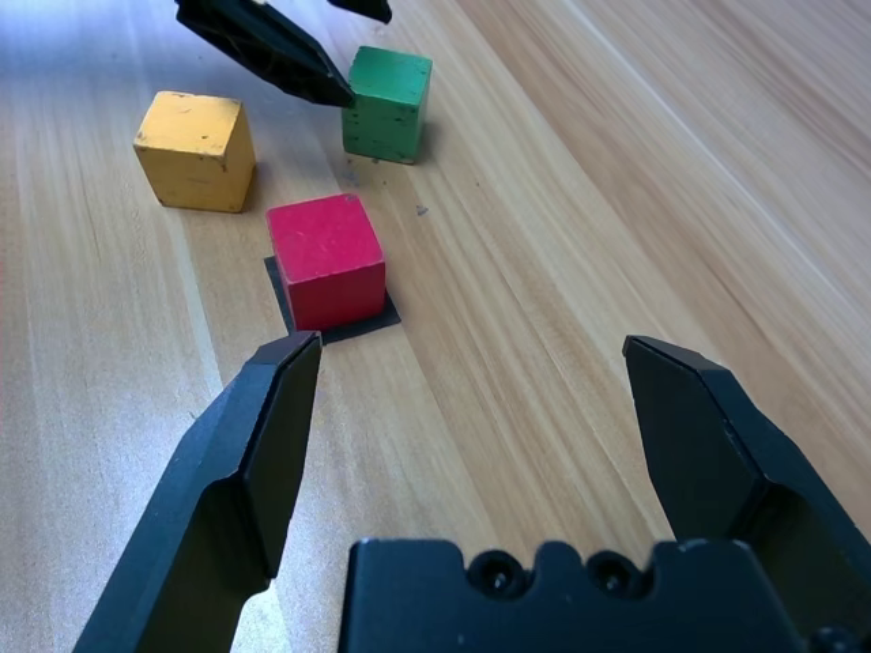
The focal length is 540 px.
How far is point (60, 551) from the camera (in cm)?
18.5
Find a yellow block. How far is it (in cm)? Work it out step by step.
Pixel: (195, 150)
Edge pixels: (134, 144), (253, 159)
Span in the image = √((253 - 134)² + (159 - 144)²) = 120 px
Physical span ≈ 5.5 cm
Depth = focal length · physical span / span in the image = 540 · 5.5 / 120 = 24.8 cm
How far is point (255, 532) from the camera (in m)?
0.084
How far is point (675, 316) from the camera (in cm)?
26.3
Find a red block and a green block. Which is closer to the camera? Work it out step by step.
Red block: pixel (324, 241), depth ≈ 21.7 cm
Green block: pixel (383, 125), depth ≈ 27.9 cm
Compare the depths: 21.7 < 27.9
Closer to the camera: red block
